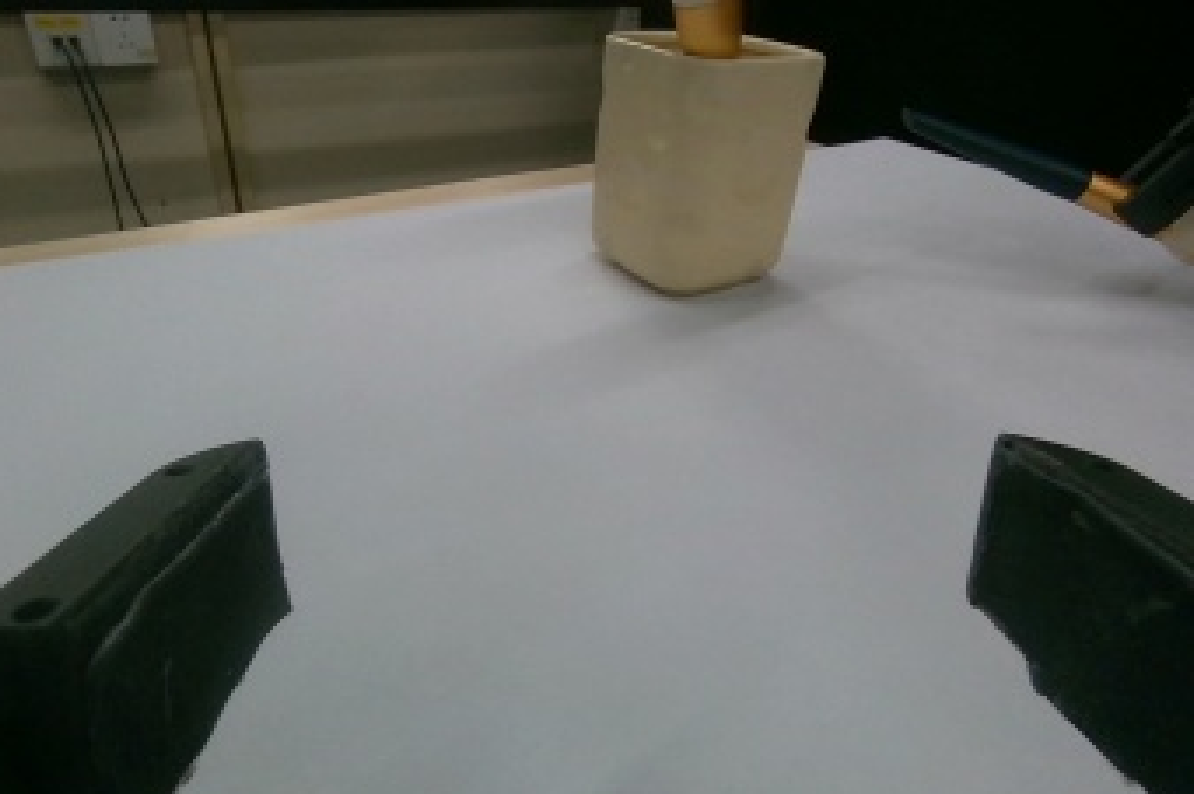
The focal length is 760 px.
- gripper aperture needed for the cream square cup?
- Roughly 99 millimetres.
- How far does the cream square cup lie from the point of view of this shot?
- Roughly 324 millimetres.
